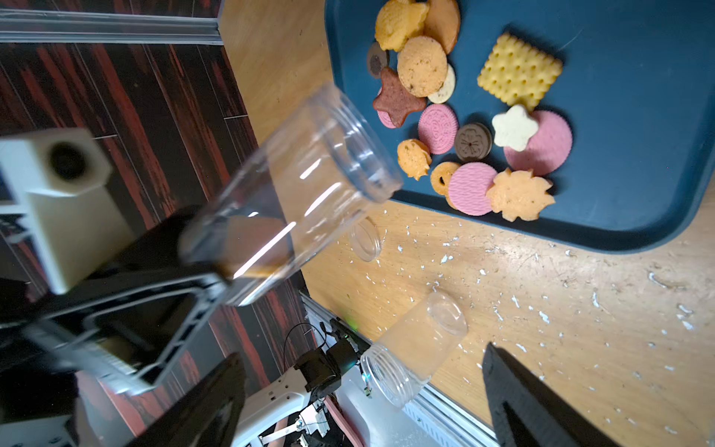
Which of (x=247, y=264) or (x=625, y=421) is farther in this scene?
(x=625, y=421)

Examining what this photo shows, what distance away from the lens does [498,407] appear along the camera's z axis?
8.1cm

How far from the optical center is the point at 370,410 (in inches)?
26.91

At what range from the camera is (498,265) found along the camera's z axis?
243mm

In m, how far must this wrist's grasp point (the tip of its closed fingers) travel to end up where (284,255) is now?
0.062

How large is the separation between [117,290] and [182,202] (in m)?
0.635

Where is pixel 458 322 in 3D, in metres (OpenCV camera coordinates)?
(0.117, 0.113, 0.301)

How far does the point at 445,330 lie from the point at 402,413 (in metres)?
0.351

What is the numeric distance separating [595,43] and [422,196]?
0.556 feet

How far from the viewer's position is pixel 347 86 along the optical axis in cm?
31.2

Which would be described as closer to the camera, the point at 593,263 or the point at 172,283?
the point at 172,283

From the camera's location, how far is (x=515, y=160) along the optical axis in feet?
0.629

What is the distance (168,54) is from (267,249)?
2.473 feet

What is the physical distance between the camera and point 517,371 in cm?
7.8

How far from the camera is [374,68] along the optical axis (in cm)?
26.6

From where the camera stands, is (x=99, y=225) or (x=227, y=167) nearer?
(x=99, y=225)

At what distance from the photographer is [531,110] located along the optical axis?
0.567 ft

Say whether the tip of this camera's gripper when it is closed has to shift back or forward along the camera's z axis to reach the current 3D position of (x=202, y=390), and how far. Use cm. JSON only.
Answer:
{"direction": "back", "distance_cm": 2.0}

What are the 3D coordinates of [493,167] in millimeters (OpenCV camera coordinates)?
(111, -42, 210)

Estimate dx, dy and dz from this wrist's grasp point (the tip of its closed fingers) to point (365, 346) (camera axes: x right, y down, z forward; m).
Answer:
(0.006, 0.210, 0.462)

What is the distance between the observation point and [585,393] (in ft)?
0.725

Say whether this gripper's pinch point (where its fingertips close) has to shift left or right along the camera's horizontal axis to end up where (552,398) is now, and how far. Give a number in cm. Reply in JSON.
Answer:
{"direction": "right", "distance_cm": 5.2}

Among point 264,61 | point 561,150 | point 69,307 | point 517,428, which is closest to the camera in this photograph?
point 517,428

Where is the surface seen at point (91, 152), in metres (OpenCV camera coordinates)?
(-0.158, -0.038, 0.146)

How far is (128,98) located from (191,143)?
142 mm

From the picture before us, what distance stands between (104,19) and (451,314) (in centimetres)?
84.0

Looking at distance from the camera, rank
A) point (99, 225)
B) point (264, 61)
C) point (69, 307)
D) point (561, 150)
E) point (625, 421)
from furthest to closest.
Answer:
point (264, 61)
point (625, 421)
point (561, 150)
point (99, 225)
point (69, 307)
